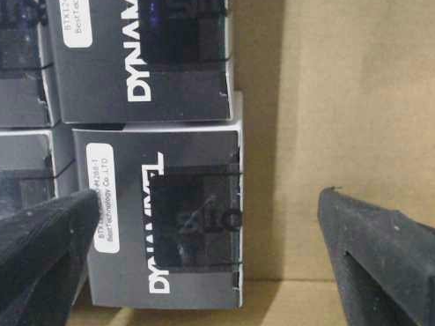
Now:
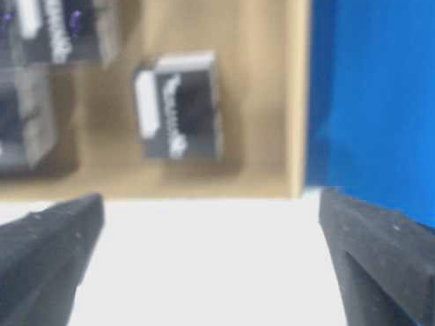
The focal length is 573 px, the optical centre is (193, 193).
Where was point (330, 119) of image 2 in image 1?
out of view
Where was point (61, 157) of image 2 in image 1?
hidden
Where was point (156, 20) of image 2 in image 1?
[301, 28]
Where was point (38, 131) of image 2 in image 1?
hidden
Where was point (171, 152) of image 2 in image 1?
hidden
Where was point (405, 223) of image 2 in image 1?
on the gripper
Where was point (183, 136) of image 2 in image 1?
hidden
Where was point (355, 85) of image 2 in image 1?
out of view
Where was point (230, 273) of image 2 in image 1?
out of view
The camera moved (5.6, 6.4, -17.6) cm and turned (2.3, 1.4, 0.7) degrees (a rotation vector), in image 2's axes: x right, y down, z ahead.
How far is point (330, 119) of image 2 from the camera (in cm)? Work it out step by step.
Same point in image 1: out of view, so can't triangulate
Depth by eye ≈ 39.4 cm
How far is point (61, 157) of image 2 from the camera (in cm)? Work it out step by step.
Same point in image 1: hidden, so can't triangulate
Depth by eye ≈ 41.0 cm
